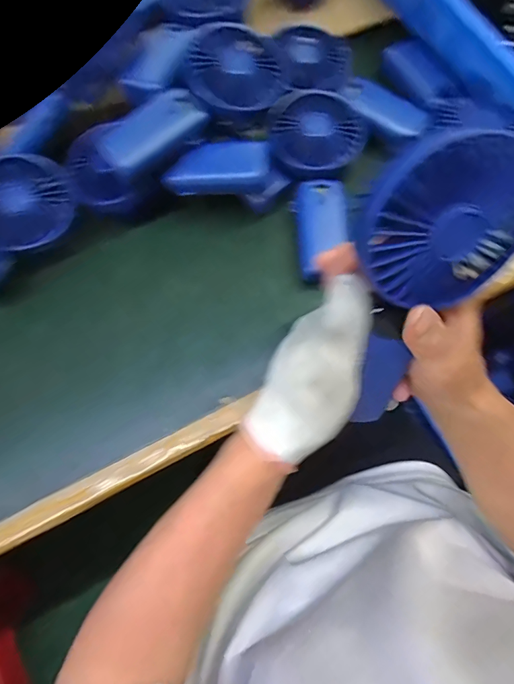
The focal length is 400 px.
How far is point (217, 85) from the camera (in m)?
0.34
